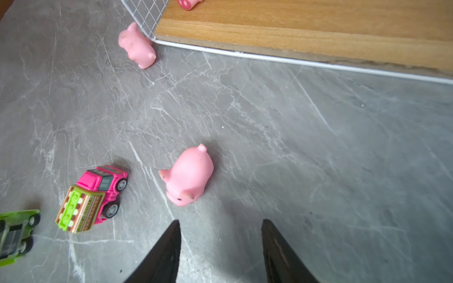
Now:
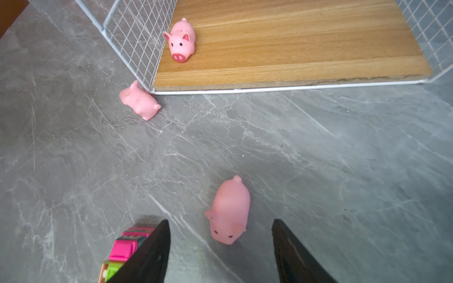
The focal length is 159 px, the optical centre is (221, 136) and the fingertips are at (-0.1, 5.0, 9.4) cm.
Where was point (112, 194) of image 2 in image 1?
[101, 132]
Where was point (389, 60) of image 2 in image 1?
[449, 46]
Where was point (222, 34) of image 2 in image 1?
out of view
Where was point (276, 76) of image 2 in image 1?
[285, 43]
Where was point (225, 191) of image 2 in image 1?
[187, 157]
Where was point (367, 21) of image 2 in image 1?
out of view
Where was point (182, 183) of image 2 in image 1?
[159, 139]
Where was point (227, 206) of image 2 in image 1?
[183, 171]
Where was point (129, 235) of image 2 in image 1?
[100, 170]
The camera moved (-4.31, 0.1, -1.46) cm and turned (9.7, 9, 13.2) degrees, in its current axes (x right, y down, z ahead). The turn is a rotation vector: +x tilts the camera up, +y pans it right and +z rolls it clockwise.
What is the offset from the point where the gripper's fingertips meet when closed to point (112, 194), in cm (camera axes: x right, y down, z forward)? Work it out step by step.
In image 1: (101, 132)
Lens distortion: small
Without the rotation = (101, 132) rotated by (-9.7, -9, -13.2) degrees = (58, 196)
Parallax in x = 58 - 112 = -54 px
Pixels from centre = 58 - 221 = -163 px
Depth = (focal length × move right - pixels from centre × move ahead) / parallax = (159 × (-4.31) - (-163) × (-1.46)) / (-54) = (-685.29 - 237.98) / (-54) = -923.27 / (-54) = 17.1 cm
Right of the camera ≈ -11.6 cm
Down from the camera ≈ 5.8 cm
From the fingertips = (right, down, depth) - fingertips = (-11.6, 5.8, 17.1) - (-0.1, 5.0, 9.4) = (-11.5, 0.8, 7.7) cm
Between the fingers? no
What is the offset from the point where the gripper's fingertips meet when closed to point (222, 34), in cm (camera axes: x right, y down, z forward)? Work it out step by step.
In image 1: out of view, so can't triangulate
Depth ≈ 21.4 cm
Right of the camera ≈ 0.2 cm
Down from the camera ≈ -12.9 cm
From the fingertips = (right, down, depth) - fingertips = (0.2, -12.9, 21.4) - (-0.1, 5.0, 9.4) = (0.3, -17.9, 12.0) cm
Between the fingers? no
